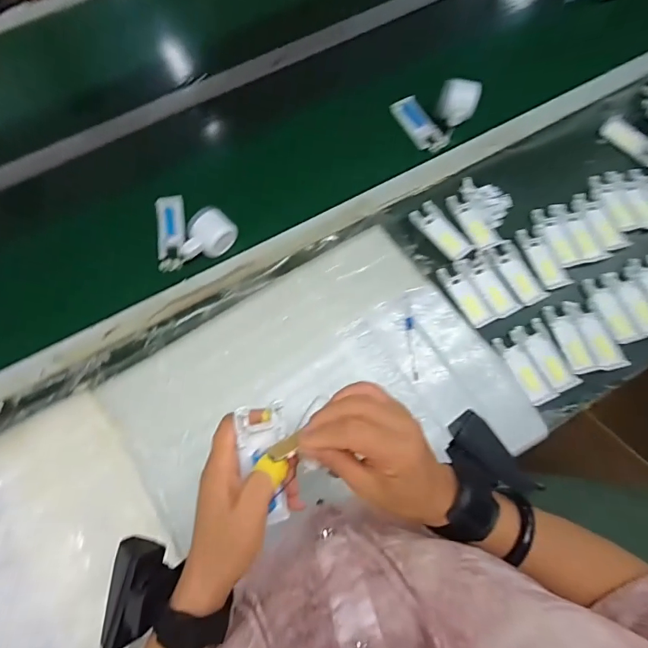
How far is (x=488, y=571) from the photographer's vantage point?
268mm

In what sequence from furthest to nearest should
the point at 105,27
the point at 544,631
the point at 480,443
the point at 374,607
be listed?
1. the point at 105,27
2. the point at 480,443
3. the point at 374,607
4. the point at 544,631

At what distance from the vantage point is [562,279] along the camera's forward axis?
0.664m

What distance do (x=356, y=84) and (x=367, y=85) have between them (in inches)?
0.74

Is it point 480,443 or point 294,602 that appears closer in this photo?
point 294,602

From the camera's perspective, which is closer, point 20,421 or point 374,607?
point 374,607

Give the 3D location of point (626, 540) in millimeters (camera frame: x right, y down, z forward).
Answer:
(879, 634, 1291)

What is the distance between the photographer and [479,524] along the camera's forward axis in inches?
12.38

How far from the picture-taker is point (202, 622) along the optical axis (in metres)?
0.272

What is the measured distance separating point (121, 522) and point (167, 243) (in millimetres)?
401

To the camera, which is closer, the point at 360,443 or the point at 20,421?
the point at 360,443

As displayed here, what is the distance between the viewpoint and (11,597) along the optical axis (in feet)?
1.553

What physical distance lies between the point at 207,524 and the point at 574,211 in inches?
27.89

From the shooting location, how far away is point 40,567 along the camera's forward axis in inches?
19.00

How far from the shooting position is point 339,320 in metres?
0.619

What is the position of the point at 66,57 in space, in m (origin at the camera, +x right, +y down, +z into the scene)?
(-0.562, -0.579, 0.871)

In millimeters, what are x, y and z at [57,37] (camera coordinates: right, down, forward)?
(-562, -602, 841)

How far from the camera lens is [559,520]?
1.162 ft

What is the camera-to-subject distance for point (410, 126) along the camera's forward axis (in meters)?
0.739

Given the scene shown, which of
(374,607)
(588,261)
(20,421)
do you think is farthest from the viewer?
(588,261)

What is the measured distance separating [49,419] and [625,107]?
3.411 ft

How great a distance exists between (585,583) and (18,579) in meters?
0.598

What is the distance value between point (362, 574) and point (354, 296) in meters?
0.400
